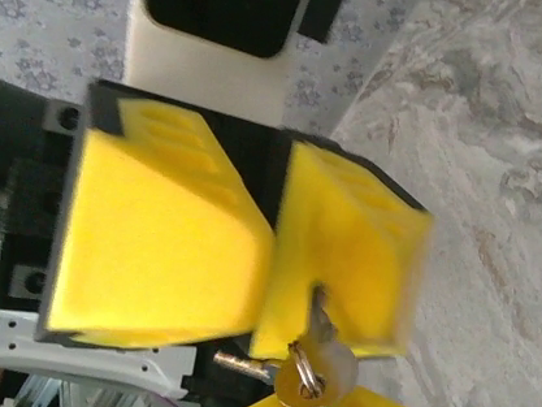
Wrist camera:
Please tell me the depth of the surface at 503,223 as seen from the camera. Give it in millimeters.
448
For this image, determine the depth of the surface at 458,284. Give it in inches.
18.1
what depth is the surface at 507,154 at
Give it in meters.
0.475
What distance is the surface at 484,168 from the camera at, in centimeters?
49.1
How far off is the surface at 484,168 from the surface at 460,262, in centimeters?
9.9
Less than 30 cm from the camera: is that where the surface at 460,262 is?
No.
